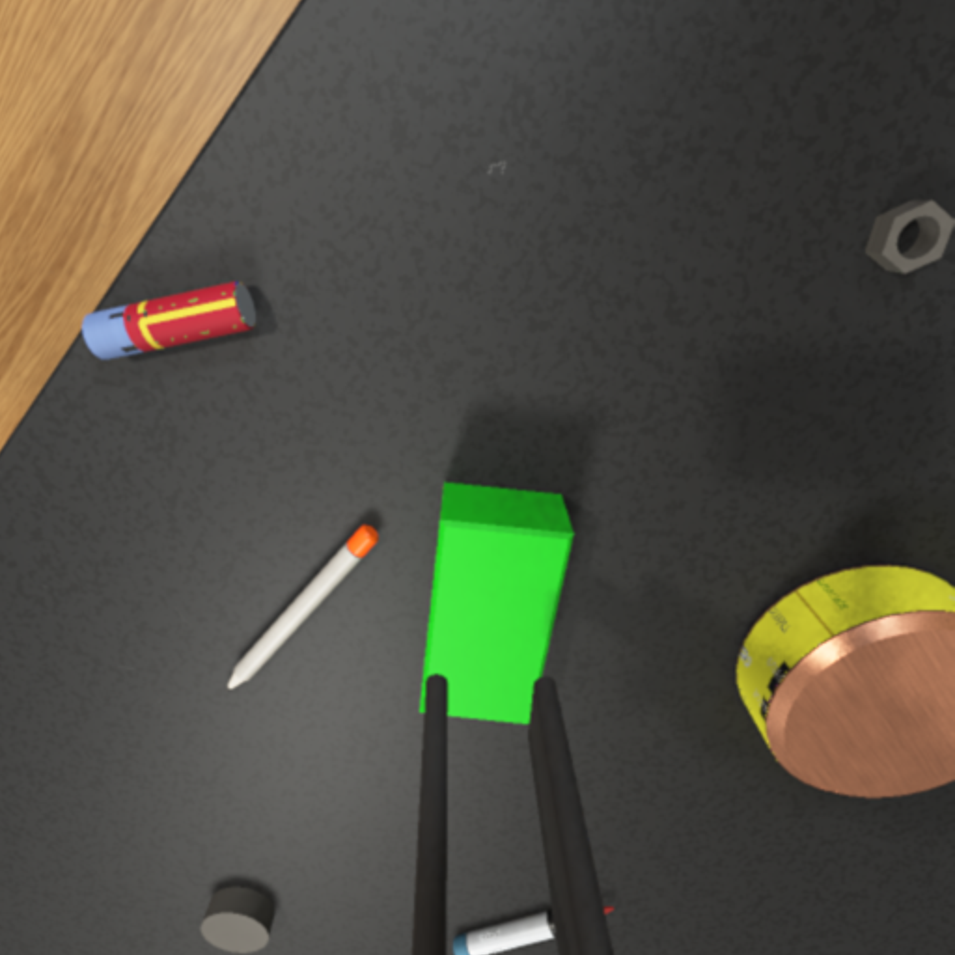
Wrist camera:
Prompt: What's the offset between my fingertips and the battery at [170, 321], per axis of my own frame?
Response: 9.3 centimeters to the left, 6.5 centimeters up and 8.6 centimeters forward, relative to the hand.

Prompt: Camera distance of the cap at [239, 920]?
Response: Depth: 31.5 centimeters.

Prompt: How far do I need to slide sideways to line up with the nut at [926, 241]?
Response: 12.4 centimeters to the right or so.

Prompt: Vertical offset of the marker at [506, 935] w.r.t. gripper axis, tool frame.
Response: It's 25.0 centimeters down.

